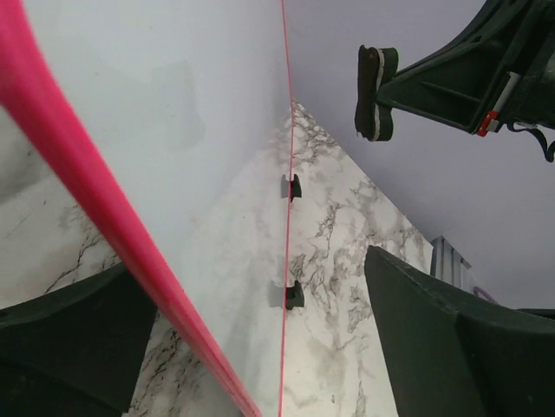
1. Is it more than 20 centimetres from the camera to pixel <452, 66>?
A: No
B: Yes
B
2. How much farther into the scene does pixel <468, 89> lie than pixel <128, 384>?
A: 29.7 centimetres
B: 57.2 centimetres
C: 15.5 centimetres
C
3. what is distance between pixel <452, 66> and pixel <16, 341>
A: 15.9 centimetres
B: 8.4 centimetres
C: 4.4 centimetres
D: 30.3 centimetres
D
